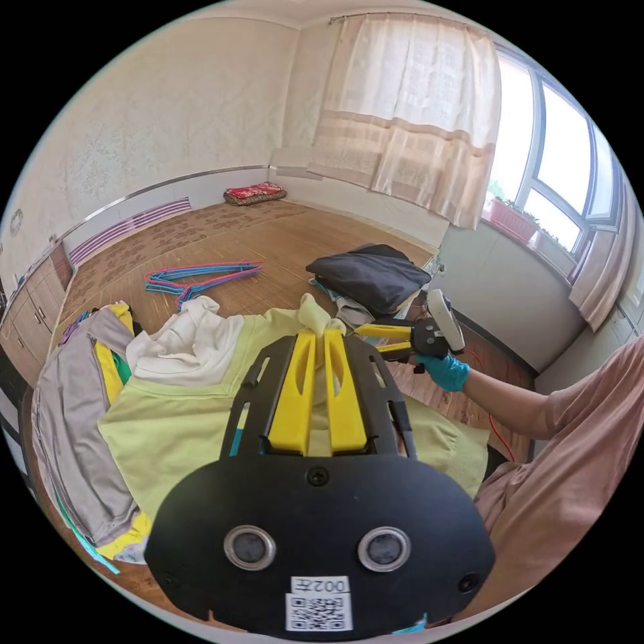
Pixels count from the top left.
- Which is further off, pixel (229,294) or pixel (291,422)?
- pixel (229,294)
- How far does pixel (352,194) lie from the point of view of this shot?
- 1616 mm
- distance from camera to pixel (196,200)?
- 1583 mm
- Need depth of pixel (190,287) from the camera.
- 608 mm
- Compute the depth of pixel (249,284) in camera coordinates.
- 730 mm
